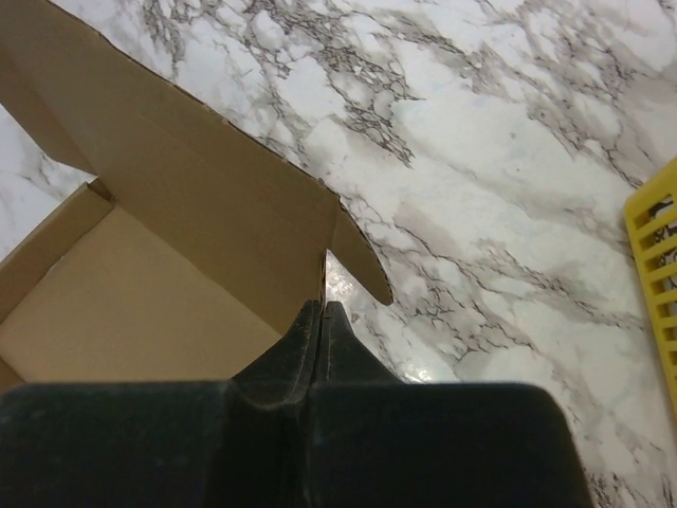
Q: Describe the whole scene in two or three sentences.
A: A cardboard box with its lid raised sits on a white surface with grey marble veining. Part of a yellow slatted plastic object shows at the right edge. The dark fingers of a gripper reach in from the bottom of the view.
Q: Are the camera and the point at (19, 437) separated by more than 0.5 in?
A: Yes
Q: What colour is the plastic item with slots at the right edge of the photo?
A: It is yellow.
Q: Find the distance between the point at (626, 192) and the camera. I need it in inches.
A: 11.7
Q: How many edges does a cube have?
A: A cube has twelve edges.
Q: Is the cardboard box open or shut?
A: It is open.
